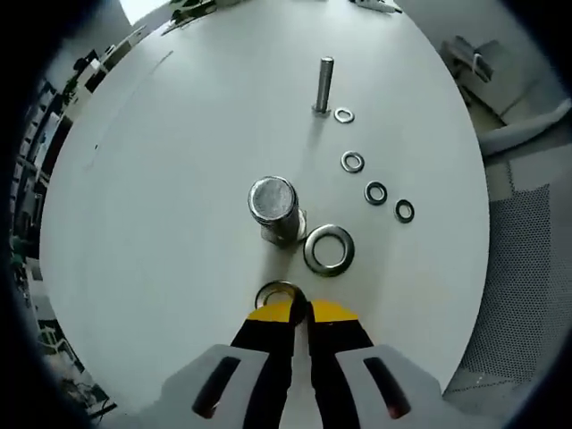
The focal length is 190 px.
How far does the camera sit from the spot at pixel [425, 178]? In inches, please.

5.6 inches

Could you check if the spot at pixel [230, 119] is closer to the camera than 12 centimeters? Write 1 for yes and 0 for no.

0

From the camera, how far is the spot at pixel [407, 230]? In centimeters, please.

13.4 centimeters

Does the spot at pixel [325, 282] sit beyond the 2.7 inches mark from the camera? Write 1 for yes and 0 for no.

1

